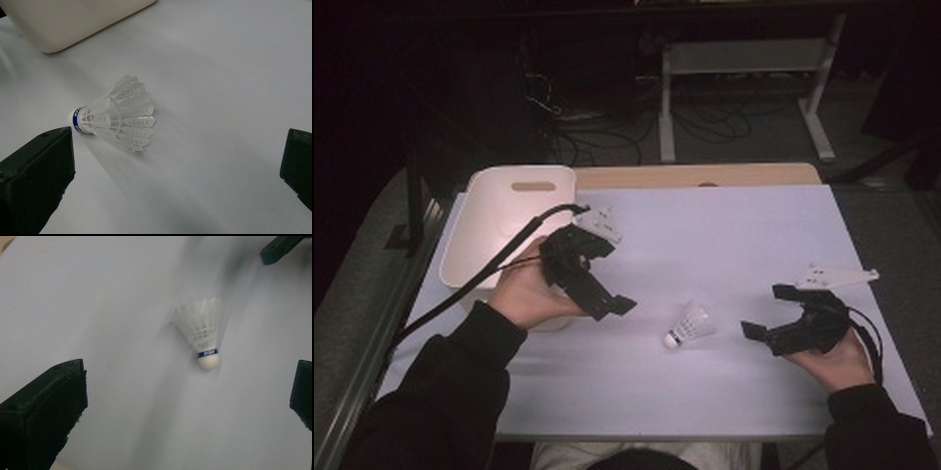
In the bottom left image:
d(pixel [120, 315], the shuttlecock located at [202, 332]) (centimetres)	12.2
est. distance pixel [207, 281] to pixel [227, 438] (centimetres)	21.6
pixel [207, 281] behind the shuttlecock located at [202, 332] (depth) (centimetres)	7.0
pixel [90, 442] range from camera (centimetres)	24.2
range to pixel [227, 438] (centimetres)	23.1
pixel [53, 399] camera distance (centimetres)	6.7
Distance (pixel [30, 371], pixel [53, 399]) (centimetres)	24.9
